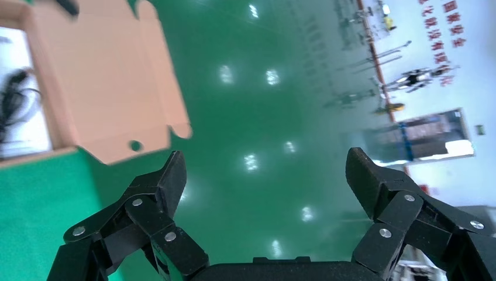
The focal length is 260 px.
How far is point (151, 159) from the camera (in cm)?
48.6
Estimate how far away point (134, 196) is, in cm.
10.4
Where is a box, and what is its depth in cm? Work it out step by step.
Pixel: (114, 106)
Edges: (78, 16), (120, 160)
Apparent size = √((120 - 78)² + (160 - 16)²) = 150 px
Physical size ≈ 25.9 cm
Depth = focal length · physical size / apparent size = 260 · 25.9 / 150 = 44.9 cm
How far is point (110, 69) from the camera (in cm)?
46.0
